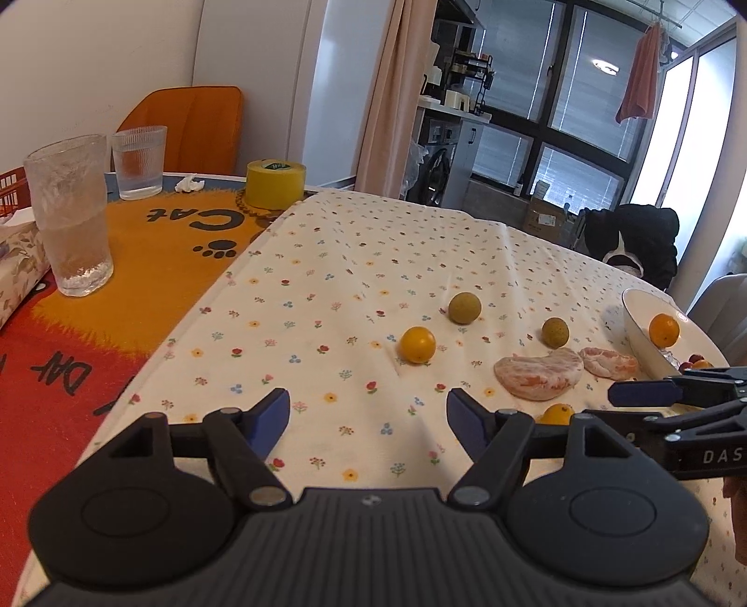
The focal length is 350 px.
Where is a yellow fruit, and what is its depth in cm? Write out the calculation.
Pixel: (417, 344)
Edge pixels: (406, 362), (428, 329)
Size in the image = sqrt((428 - 406)**2 + (362 - 329)**2) = 40 px
Actual size ~ 2.6 cm
Depth = focal length * actual size / size in the image = 350 * 2.6 / 40 = 22.8 cm
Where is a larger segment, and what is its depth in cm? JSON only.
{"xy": [539, 375], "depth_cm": 21.5}
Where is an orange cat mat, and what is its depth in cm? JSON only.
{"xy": [154, 262], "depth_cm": 27.8}
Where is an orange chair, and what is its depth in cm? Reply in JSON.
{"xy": [187, 126], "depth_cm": 81.6}
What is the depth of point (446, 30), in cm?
207.1
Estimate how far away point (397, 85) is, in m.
1.012
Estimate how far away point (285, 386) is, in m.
0.195
